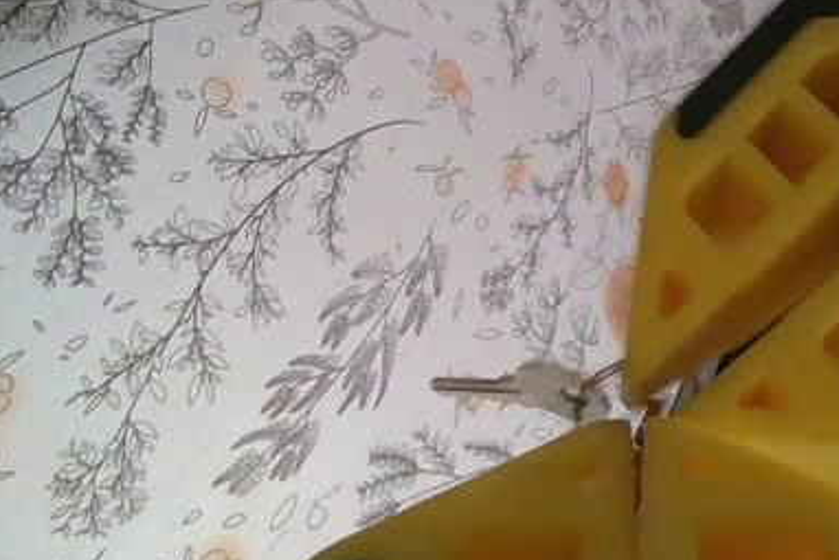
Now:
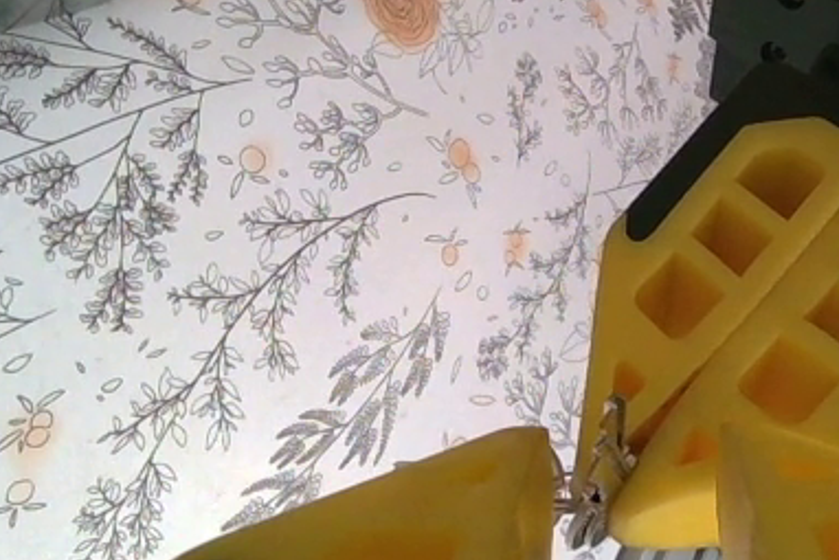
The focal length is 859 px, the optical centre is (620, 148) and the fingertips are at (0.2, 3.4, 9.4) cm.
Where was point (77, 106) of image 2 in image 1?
[8, 43]
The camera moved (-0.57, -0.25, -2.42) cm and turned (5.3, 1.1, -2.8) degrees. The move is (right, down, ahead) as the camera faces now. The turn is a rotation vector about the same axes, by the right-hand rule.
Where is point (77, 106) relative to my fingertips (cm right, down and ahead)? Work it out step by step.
Match in image 1: (8, 43)
Lens distortion: small
Without the rotation = (8, 43) rotated by (-5.3, -1.1, 2.8) degrees = (-8, 92)
Disparity in x = -8 - 77 = -85 px
Pixels from centre = -8 - 620 = -628 px
Depth = (focal length · move right - pixels from centre · move ahead) / disparity = (859 · (-0.57) - (-628) · (-2.42)) / (-85) = (-489.63 - 1519.76) / (-85) = -2009.39 / (-85) = 23.6 cm
Right of the camera ≈ -15.1 cm
Down from the camera ≈ -1.2 cm
From the fingertips = (right, down, depth) - fingertips = (-15.1, -1.2, 23.6) - (0.2, 3.4, 9.4) = (-15.3, -4.6, 14.2) cm
Between the fingers? no
